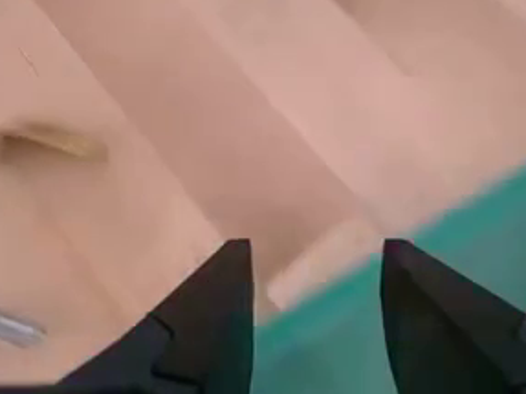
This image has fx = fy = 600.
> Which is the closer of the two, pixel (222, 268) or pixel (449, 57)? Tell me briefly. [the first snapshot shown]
Pixel (222, 268) is in front.
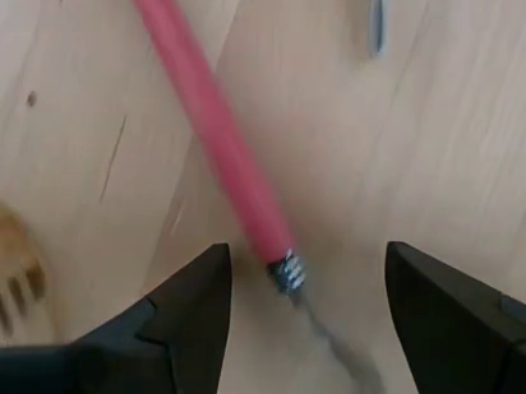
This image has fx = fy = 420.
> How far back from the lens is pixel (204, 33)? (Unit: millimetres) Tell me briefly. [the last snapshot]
Maybe 109 mm.
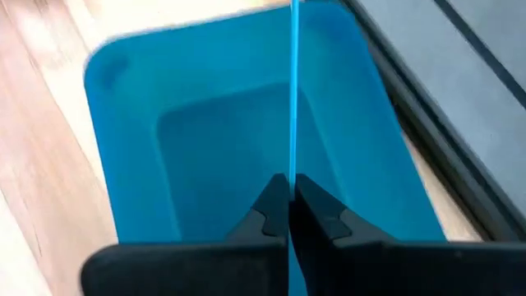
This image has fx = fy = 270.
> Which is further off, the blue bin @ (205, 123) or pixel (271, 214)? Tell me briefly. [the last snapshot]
The blue bin @ (205, 123) is the farther one.
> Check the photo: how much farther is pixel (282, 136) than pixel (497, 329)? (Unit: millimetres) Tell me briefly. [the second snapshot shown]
It's 48 mm farther away.
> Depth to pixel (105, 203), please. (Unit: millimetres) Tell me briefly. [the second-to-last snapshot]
It's 111 mm away.
